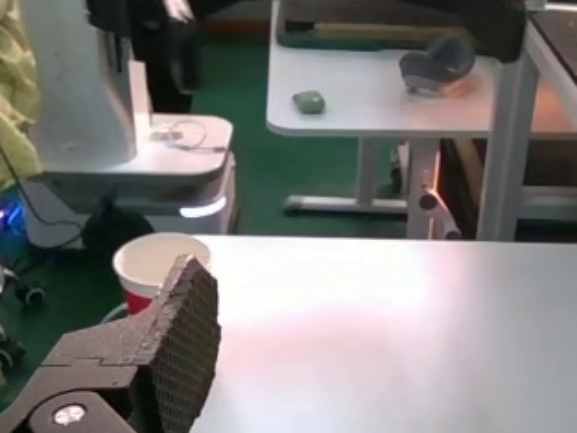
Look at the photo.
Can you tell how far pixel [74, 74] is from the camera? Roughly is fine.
85 inches
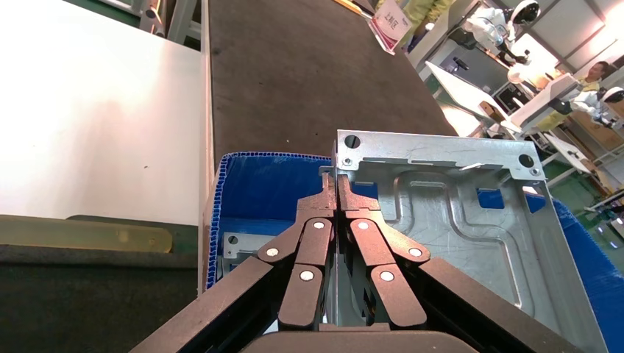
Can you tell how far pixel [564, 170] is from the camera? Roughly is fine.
153 inches
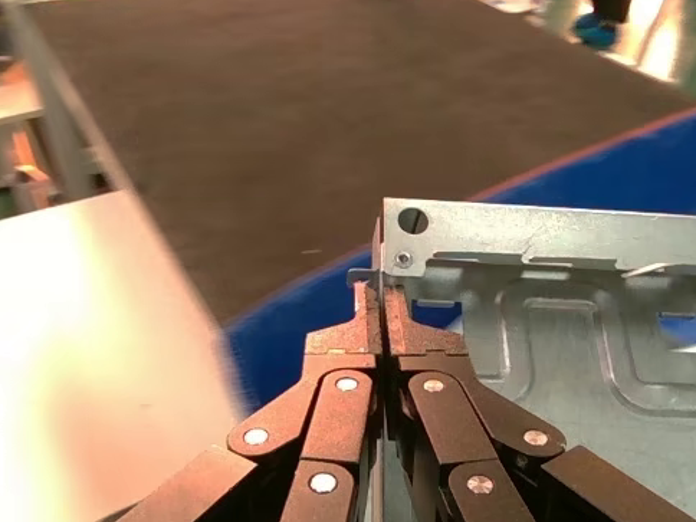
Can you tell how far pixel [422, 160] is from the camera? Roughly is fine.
25 inches
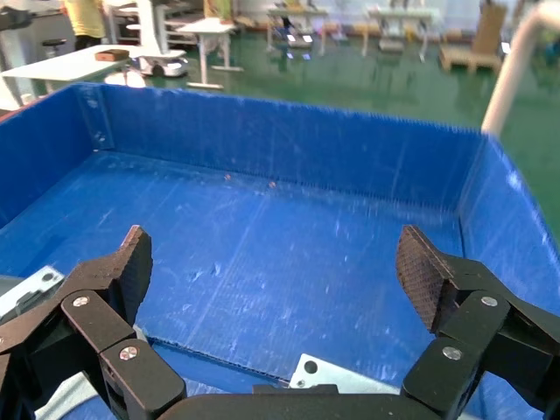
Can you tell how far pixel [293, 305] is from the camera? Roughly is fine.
12 inches
